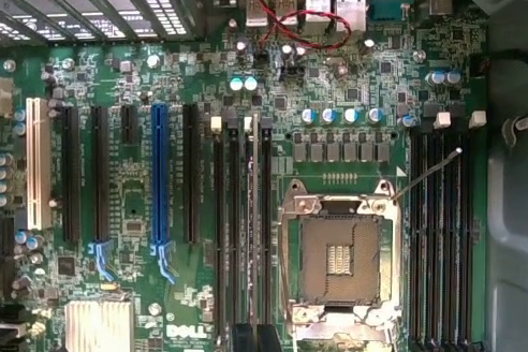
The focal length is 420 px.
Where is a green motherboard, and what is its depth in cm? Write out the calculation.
Location: (272, 129)
Endpoints: (16, 219), (485, 210)
Span in pixels = sqrt((485 - 16)^2 + (219 - 210)^2) = 469 px
Real span: about 30.8 cm
Depth = focal length * real span / span in pixels = 420 * 30.8 / 469 = 27.6 cm
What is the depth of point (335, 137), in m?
0.272
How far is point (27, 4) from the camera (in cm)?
22.0
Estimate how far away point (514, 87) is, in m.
0.238
